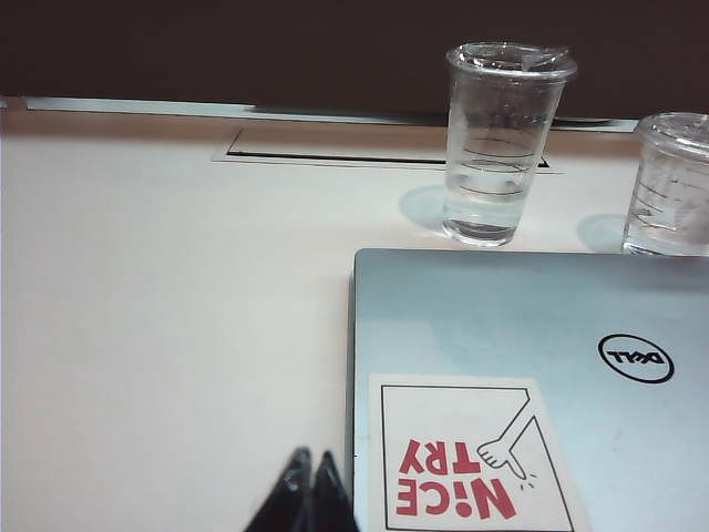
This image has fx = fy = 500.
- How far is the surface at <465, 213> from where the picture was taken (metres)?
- 0.418 metres
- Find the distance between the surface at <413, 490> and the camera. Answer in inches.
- 8.5 inches
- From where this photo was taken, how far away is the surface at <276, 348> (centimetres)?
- 31.1 centimetres
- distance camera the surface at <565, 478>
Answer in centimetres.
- 22.4 centimetres
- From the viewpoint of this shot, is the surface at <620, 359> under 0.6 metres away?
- yes
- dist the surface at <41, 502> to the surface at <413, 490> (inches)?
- 6.5 inches
